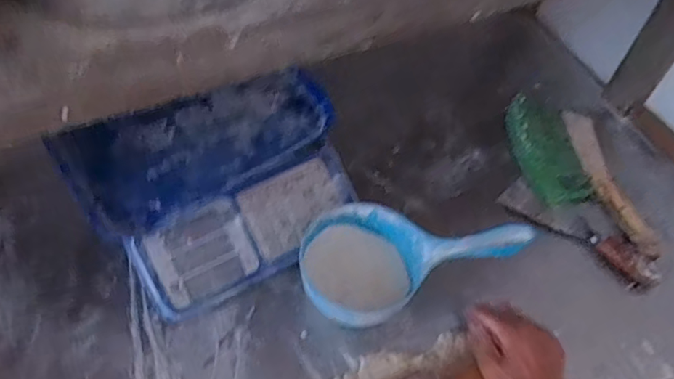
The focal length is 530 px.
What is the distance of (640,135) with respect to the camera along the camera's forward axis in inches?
30.27

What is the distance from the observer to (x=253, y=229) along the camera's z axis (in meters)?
0.609

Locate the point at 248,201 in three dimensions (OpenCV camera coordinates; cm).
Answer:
(-10.1, 1.4, 60.9)

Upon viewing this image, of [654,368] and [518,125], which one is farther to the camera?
[518,125]

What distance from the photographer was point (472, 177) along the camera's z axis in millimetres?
722

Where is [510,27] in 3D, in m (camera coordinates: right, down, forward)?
(0.279, -0.261, 0.855)

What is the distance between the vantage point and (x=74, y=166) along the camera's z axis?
57.6cm

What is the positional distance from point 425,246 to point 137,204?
31.1 centimetres

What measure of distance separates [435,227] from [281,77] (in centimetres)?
27.6

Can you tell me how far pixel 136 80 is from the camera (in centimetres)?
39.1

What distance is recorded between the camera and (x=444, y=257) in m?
0.563

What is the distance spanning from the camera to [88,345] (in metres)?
0.569

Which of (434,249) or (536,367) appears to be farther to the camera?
(434,249)

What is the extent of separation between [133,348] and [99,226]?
138 mm

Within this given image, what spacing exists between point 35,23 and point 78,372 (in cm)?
36.0

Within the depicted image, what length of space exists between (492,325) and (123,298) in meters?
0.403

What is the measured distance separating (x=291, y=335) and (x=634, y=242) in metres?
0.438

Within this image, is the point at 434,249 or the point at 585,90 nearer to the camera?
the point at 434,249

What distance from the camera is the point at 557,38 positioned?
0.842 metres

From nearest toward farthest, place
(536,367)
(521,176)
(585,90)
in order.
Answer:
1. (536,367)
2. (521,176)
3. (585,90)

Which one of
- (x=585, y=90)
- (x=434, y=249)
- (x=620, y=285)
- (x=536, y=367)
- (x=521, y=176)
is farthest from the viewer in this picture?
(x=585, y=90)

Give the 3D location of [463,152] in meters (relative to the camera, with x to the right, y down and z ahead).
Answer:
(0.177, -0.053, 0.745)

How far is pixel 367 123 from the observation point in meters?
0.733
